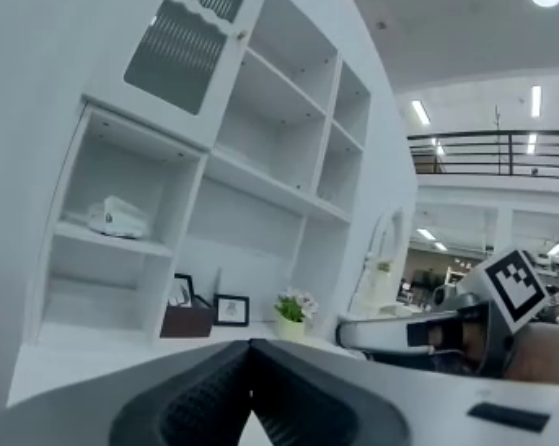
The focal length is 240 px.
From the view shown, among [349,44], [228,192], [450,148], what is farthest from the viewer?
[450,148]

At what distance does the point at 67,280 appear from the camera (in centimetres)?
52.3

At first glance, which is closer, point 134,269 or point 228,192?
point 134,269

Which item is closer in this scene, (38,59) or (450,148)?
(38,59)

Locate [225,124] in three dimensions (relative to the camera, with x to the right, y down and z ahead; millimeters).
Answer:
(-186, -353, 821)

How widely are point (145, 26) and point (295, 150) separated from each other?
637 mm

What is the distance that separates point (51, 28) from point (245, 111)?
677 mm

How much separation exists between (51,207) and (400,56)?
6344 millimetres

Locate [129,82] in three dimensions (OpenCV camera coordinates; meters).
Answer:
(-0.291, -0.283, 0.389)

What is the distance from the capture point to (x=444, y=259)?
19.035 feet

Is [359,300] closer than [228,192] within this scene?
No

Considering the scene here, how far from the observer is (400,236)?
6.658ft

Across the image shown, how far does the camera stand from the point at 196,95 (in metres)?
0.49

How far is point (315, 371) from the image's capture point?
0.09 metres

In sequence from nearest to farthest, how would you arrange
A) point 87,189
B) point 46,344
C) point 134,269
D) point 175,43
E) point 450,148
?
point 46,344
point 175,43
point 87,189
point 134,269
point 450,148

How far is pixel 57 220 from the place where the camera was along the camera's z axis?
34.9 cm

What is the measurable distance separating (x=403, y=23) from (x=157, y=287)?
19.694 feet

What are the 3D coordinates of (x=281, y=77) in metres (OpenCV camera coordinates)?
(0.015, -0.440, 0.678)

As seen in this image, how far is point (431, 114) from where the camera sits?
513.2cm

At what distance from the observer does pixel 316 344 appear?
3.053 ft

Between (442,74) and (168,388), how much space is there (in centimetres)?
649.3

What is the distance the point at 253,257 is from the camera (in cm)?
99.4

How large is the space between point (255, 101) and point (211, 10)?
1.236 feet
